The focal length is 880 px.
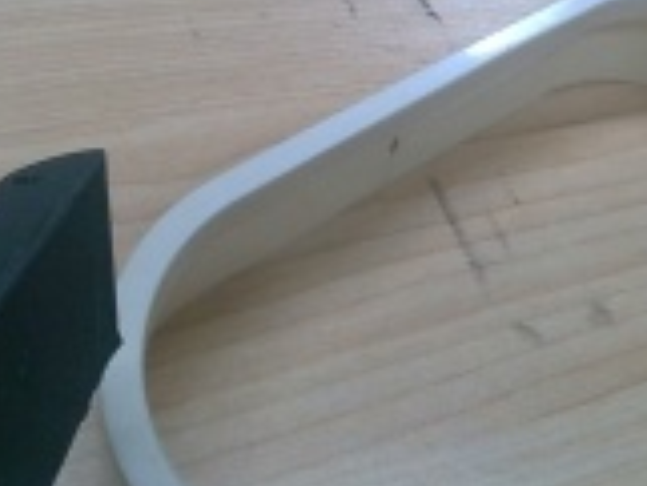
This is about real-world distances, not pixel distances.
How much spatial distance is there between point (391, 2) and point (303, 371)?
11.3 cm

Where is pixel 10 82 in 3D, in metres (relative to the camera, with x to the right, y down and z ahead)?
(-0.071, -0.037, 0.195)

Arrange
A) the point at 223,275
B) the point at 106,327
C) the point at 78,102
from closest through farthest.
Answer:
the point at 106,327
the point at 223,275
the point at 78,102

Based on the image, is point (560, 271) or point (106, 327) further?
point (560, 271)

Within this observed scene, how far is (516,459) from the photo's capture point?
0.518ft

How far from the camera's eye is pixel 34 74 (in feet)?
0.646

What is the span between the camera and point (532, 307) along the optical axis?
0.582ft

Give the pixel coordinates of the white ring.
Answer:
(584, 26)

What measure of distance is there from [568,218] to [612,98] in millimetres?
45

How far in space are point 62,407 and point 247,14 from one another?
0.154 metres

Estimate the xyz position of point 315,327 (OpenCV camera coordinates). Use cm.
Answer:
(-0.2, 1.6, 16.8)

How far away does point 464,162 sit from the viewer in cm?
19.8

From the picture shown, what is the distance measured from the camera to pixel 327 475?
15.2 cm

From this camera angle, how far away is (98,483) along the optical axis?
0.147 meters

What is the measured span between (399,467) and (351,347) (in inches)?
0.95

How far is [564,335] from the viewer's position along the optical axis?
17.5 cm

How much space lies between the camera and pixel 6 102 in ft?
0.626

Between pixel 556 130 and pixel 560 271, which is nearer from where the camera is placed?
pixel 560 271
